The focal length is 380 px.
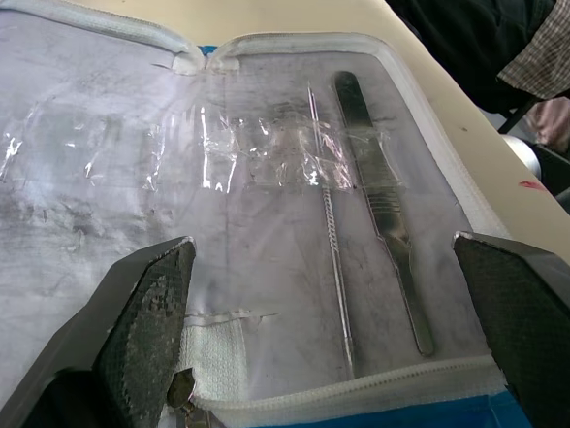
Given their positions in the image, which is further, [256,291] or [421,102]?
[421,102]

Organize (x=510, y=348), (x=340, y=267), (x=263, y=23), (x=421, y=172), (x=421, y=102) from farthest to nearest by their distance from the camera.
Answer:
(x=263, y=23), (x=421, y=102), (x=421, y=172), (x=340, y=267), (x=510, y=348)

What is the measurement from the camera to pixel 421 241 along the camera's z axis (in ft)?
0.353

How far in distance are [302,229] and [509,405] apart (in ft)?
0.206

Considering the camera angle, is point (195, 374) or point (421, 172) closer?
point (195, 374)

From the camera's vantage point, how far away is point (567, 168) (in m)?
0.266

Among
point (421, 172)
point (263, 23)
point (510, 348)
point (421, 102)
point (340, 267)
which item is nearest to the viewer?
point (510, 348)

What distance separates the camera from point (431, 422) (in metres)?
0.079

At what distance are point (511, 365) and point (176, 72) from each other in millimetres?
143

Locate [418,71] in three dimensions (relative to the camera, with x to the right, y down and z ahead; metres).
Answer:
(0.064, -0.069, 0.180)

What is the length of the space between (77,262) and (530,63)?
32.99 inches

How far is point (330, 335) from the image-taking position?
0.088 meters

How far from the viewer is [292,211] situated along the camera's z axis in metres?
0.110

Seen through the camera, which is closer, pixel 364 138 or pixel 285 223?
pixel 285 223

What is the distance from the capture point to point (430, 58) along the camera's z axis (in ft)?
0.635

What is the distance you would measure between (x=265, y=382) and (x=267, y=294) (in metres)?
0.021

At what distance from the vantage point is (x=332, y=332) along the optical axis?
89 mm

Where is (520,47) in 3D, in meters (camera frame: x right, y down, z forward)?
(0.433, -0.307, 0.680)

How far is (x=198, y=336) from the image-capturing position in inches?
3.37

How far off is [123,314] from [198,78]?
4.41 inches

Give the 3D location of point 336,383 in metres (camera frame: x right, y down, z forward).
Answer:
(0.011, 0.036, 0.081)

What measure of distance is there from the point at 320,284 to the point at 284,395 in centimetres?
2.8

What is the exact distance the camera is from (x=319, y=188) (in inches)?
4.59
